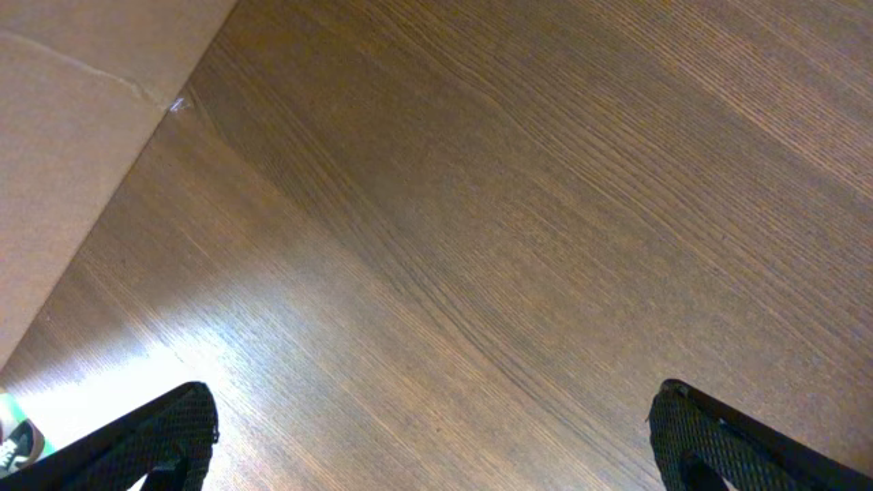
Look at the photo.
The separation between the fingertips and the cardboard located at (98, 55) measures 16.9 inches.
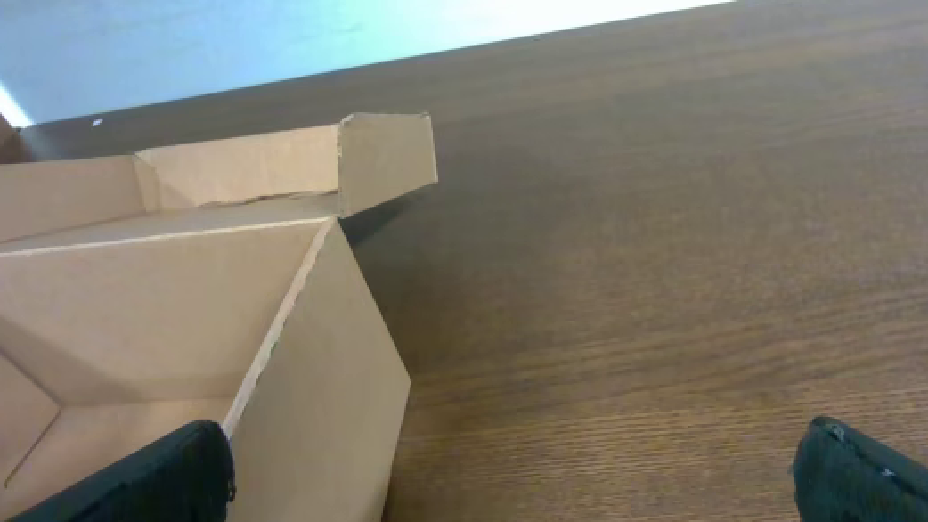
The separation between the fingertips and the cardboard located at (166, 316) measures 8.6 inches.
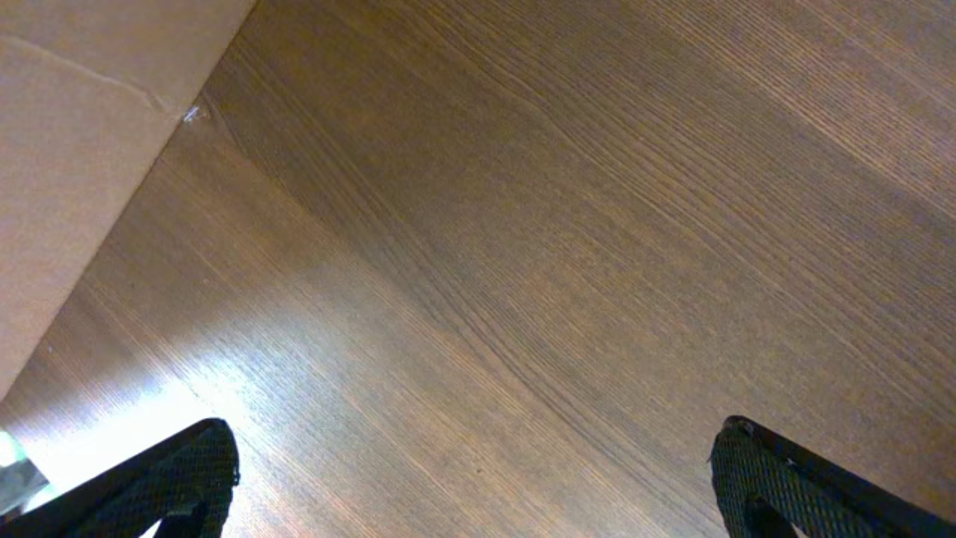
The separation between the fingertips and the cardboard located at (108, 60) measures 17.0 inches.
